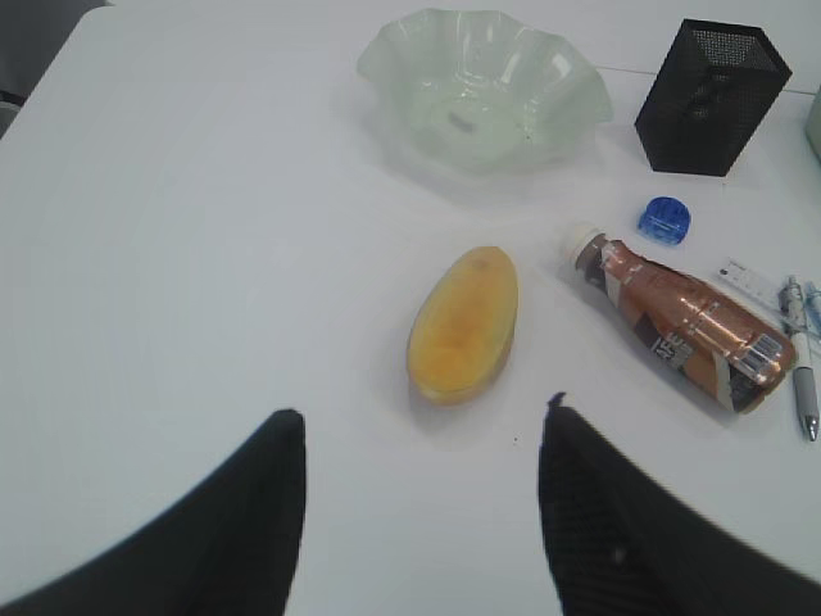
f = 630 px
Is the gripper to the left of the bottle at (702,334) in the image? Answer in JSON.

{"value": true}

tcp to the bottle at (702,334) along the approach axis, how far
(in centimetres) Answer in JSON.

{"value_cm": 26.3}

